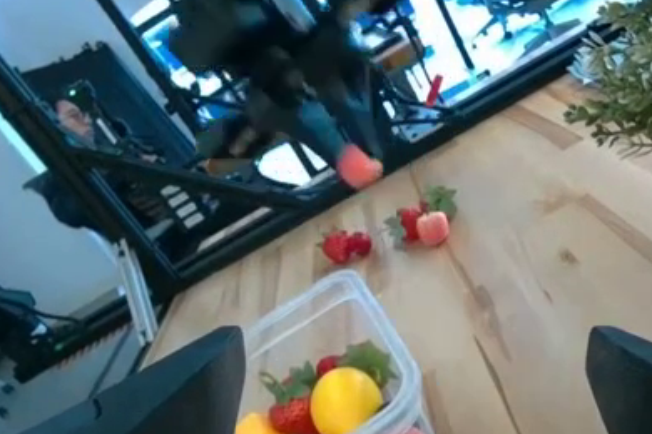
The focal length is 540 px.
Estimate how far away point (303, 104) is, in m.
0.362
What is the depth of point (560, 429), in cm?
27.1
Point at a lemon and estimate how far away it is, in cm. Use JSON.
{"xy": [343, 401], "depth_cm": 31.7}
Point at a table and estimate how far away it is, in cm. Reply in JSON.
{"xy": [517, 292], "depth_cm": 38.0}
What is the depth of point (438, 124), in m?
0.715
